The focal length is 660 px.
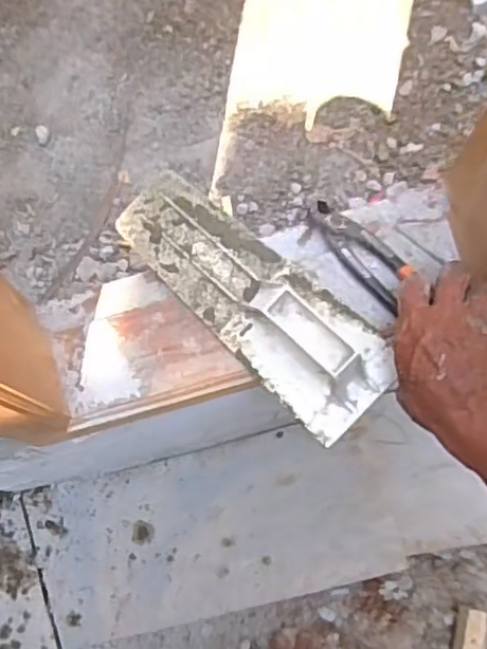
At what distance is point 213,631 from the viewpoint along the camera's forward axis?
1159 mm

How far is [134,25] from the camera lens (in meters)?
1.470

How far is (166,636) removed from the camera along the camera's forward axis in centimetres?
116.2

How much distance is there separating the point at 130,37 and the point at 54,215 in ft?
1.266

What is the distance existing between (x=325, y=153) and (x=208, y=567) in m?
0.811

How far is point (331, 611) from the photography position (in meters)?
1.202

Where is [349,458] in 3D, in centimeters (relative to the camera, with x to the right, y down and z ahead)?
(18.5, 24.0, 117.1)

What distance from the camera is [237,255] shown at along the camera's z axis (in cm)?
66.2

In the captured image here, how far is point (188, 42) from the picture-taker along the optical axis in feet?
4.765

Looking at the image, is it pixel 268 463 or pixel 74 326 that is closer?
pixel 74 326

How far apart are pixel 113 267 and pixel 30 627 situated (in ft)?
2.383

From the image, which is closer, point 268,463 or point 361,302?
point 361,302

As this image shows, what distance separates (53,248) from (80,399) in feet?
2.588

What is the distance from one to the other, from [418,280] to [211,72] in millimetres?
965

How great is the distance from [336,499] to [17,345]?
775 mm

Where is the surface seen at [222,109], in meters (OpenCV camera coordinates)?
(-0.050, -0.399, 1.408)

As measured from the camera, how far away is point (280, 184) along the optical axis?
137.0 centimetres

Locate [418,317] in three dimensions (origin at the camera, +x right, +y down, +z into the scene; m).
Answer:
(0.141, 0.000, 0.580)

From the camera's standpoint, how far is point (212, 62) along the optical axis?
4.718ft

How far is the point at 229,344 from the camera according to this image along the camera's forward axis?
64.2cm
